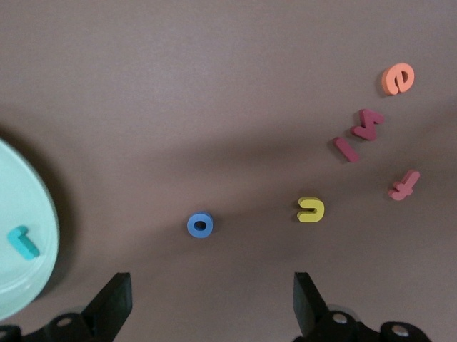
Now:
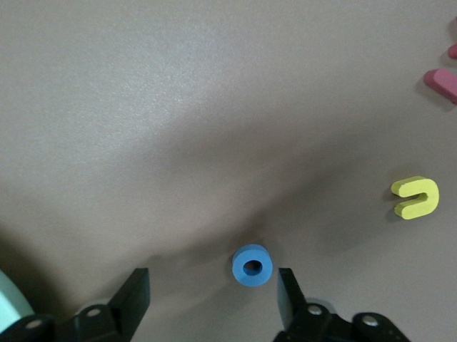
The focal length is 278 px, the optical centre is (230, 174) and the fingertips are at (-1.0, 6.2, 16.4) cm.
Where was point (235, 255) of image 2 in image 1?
[191, 215]
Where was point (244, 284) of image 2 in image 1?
[192, 235]
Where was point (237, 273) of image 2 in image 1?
[189, 227]
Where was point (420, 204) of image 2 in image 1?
[311, 215]
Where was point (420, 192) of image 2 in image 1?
[312, 207]
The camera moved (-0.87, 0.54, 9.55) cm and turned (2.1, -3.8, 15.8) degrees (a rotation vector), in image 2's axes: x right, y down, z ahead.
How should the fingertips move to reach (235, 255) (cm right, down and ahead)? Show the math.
Same point in image 1: (191, 215)
Lens distortion: small
Corrected for the turn = (191, 215) rotated by (-2.1, 3.8, -15.8) degrees = (223, 232)
Shift in y = 232 − 255 = -23 px
Pixels from centre = 232 − 174 = 58 px
Depth = (focal length × move down − pixels from centre × move ahead) / shift = (278 × 0.54 − 58 × 9.55) / (-23) = (150.12 − 553.9) / (-23) = -403.78 / (-23) = 17.6 cm
Right of the camera = (x − centre x) × depth / focal length = (235 − 230) × 17.6 / 278 = 0.3 cm
Down from the camera = (y − centre y) × depth / focal length = (255 − 174) × 17.6 / 278 = 5.1 cm
Offset = (right, down, depth) − fingertips = (0.3, 5.1, 17.6) − (-1.0, 6.2, 16.4) = (1.3, -1.1, 1.2) cm
Between the fingers? maybe
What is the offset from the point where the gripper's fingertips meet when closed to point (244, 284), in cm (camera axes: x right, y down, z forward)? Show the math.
Same point in image 1: (192, 235)
Lens distortion: small
Corrected for the turn = (192, 235) rotated by (-2.1, 3.8, -15.8) degrees = (230, 251)
Shift in y = 251 − 284 = -33 px
Pixels from centre = 251 − 174 = 77 px
Depth = (focal length × move down − pixels from centre × move ahead) / shift = (278 × 0.54 − 77 × 9.55) / (-33) = (150.12 − 735.35) / (-33) = -585.23 / (-33) = 17.7 cm
Right of the camera = (x − centre x) × depth / focal length = (244 − 230) × 17.7 / 278 = 0.9 cm
Down from the camera = (y − centre y) × depth / focal length = (284 − 174) × 17.7 / 278 = 7.0 cm
Offset = (right, down, depth) − fingertips = (0.9, 7.0, 17.7) − (-1.0, 6.2, 16.4) = (1.9, 0.8, 1.3) cm
Between the fingers? maybe
